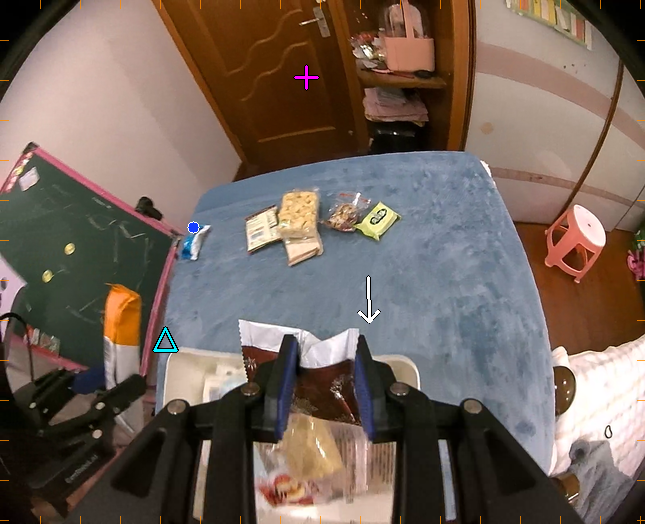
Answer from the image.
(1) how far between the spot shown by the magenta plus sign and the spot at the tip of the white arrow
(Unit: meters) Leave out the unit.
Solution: 1.379
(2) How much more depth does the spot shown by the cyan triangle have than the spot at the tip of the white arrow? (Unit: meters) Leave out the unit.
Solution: 0.064
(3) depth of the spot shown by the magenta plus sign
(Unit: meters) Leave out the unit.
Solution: 1.035
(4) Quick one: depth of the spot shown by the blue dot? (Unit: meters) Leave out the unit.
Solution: 0.480
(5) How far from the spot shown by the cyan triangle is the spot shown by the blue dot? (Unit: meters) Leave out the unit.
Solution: 0.245
